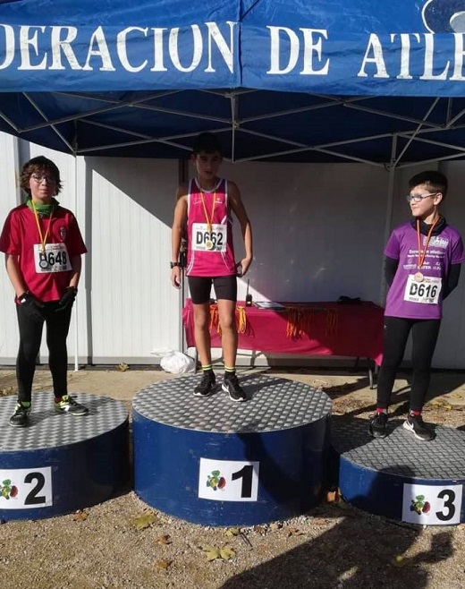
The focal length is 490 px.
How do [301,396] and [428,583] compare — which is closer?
[428,583]

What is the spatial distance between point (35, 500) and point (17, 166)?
3618mm

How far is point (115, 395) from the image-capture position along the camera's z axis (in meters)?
4.60

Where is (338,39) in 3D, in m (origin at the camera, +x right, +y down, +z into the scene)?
(0.49, -1.18, 2.28)

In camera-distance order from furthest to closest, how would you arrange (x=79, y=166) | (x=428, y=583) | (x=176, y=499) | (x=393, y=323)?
(x=79, y=166) > (x=393, y=323) > (x=176, y=499) > (x=428, y=583)

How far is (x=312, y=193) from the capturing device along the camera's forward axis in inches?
210

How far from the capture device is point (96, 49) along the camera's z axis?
90.1 inches

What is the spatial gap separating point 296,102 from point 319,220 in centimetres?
167

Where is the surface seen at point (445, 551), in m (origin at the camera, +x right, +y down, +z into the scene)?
(1.08, 1.31, 2.49)

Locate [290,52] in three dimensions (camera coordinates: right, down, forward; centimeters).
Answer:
(27, -113, 228)

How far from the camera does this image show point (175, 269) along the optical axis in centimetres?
342

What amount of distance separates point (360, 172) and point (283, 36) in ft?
10.6

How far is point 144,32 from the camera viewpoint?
7.51 feet

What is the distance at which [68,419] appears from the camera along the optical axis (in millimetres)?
3053

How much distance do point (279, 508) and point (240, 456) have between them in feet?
1.35

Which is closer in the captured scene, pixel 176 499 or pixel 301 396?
pixel 176 499

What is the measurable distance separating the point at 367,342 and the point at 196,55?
3265mm

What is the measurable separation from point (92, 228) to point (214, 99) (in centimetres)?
204

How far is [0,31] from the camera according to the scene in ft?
7.48

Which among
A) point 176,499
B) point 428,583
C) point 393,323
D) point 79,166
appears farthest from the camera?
point 79,166

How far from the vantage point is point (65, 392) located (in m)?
3.21

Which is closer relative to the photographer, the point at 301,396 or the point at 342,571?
the point at 342,571

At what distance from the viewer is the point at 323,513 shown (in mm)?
2801
